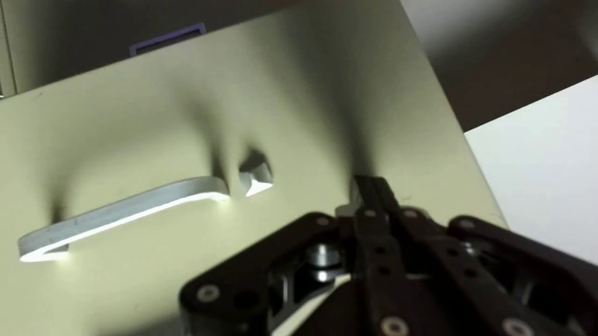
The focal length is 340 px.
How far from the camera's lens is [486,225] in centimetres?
11.9

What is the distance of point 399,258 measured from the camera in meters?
0.10

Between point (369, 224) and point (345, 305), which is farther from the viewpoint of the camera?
point (369, 224)

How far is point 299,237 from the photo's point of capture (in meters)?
0.11

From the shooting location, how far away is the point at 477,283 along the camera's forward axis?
8.4 centimetres

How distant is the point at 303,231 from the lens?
11.3cm

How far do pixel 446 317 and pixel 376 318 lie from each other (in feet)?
0.07

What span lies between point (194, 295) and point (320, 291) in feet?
0.16

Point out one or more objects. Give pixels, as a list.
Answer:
- small lock knob (256,179)

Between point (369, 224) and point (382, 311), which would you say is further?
point (369, 224)

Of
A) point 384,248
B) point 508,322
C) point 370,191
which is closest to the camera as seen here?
point 508,322

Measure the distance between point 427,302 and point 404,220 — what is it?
1.59 inches

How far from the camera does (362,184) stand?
0.510 ft

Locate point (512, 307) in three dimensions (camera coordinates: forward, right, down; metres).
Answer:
(0.074, 0.046, 0.030)

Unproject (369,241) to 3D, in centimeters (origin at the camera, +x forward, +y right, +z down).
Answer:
(10.1, 2.0, 2.1)

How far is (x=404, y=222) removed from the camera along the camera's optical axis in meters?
0.12

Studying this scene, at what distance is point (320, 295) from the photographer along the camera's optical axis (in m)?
0.12

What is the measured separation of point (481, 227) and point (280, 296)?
7.2 cm
